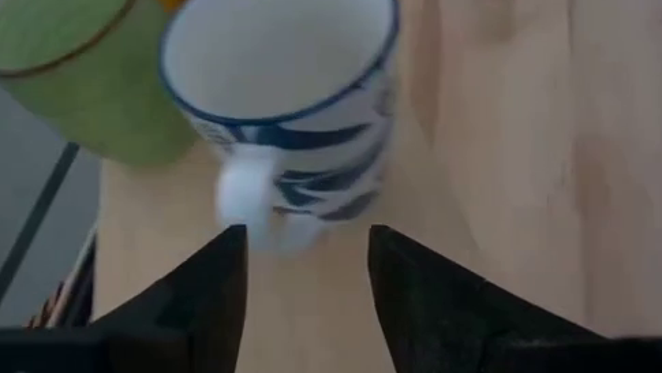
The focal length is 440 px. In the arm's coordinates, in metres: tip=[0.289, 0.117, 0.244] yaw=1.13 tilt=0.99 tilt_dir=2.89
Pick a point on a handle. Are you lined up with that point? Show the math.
Handle: at (253, 166)
Going straight down, the gripper lands at: (366, 349)
Gap right in the image ≈ -0.018 m
Gap up in the image ≈ 0.031 m
Image right, in the arm's axes = (cos(yaw), sin(yaw)) = (cos(1.13), sin(1.13)) = (0.427, 0.904)
Image up, in the arm's axes = (-sin(yaw), cos(yaw)) = (-0.904, 0.427)
Move = gap right × image right + gap up × image up = -0.018 × (0.427, 0.904) + 0.031 × (-0.904, 0.427) = (-0.036, -0.003) m
New position = tip + move = (0.289, 0.117) + (-0.036, -0.003) = (0.253, 0.114) m
Distance to move = √((-0.036)² + (-0.003)²) = 0.036 m
Lined up (within 0.02 m)? 0.036 ≥ 0.02, so no
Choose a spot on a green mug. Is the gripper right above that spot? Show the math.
Green mug: at (74, 22)
Going straight down, the gripper lands at: (366, 349)
Gap right in the image ≈ -0.125 m
Gap up in the image ≈ 0.153 m
Image right, in the arm's axes = (cos(yaw), sin(yaw)) = (cos(1.13), sin(1.13)) = (0.427, 0.904)
Image up, in the arm's axes = (-sin(yaw), cos(yaw)) = (-0.904, 0.427)
Move = gap right × image right + gap up × image up = -0.125 × (0.427, 0.904) + 0.153 × (-0.904, 0.427) = (-0.192, -0.048) m
New position = tip + move = (0.289, 0.117) + (-0.192, -0.048) = (0.097, 0.069) m
Distance to move = √((-0.192)² + (-0.048)²) = 0.198 m
Lined up (within 0.02 m)? 0.198 ≥ 0.02, so no
